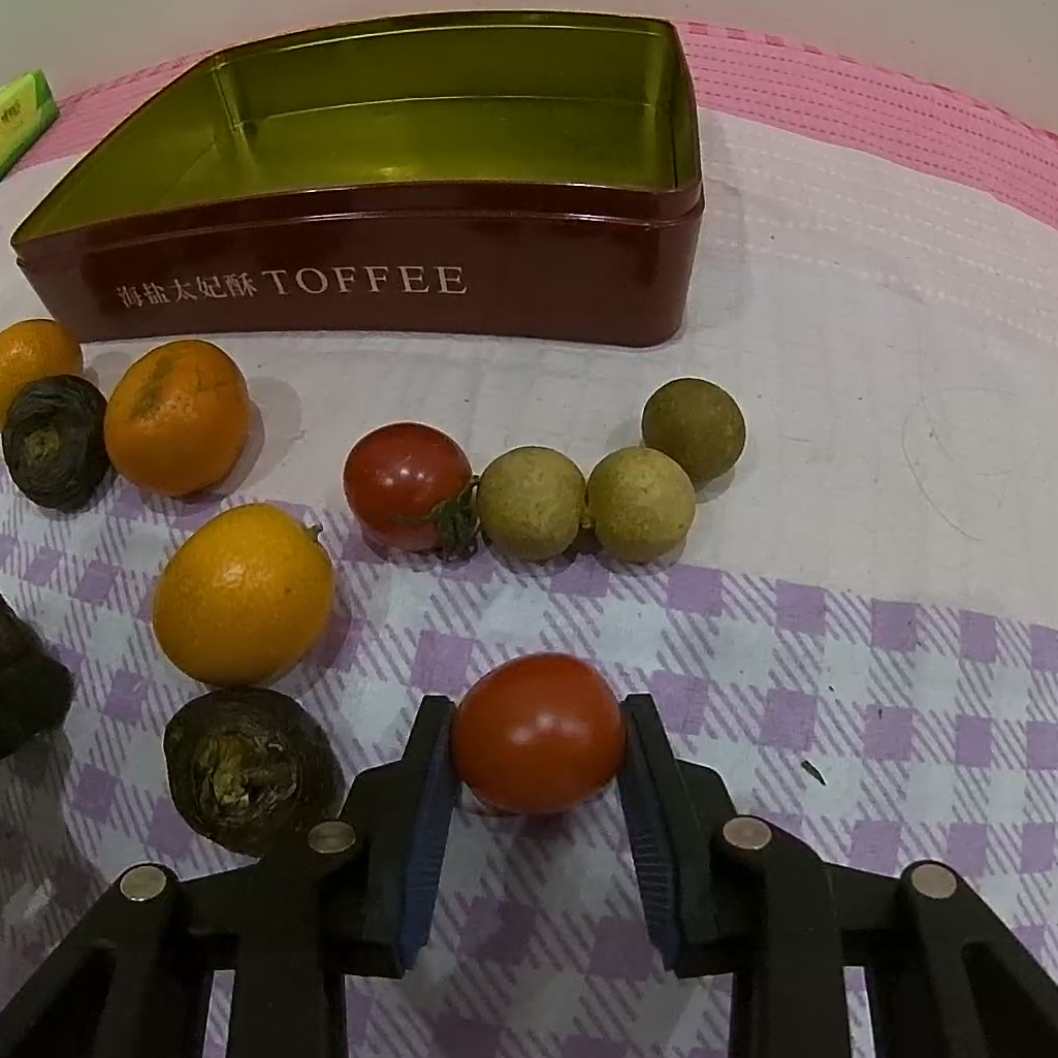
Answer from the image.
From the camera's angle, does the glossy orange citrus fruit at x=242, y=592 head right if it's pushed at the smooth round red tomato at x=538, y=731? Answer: Yes
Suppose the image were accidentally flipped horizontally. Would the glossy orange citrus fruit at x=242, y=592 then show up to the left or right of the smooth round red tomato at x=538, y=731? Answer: Right
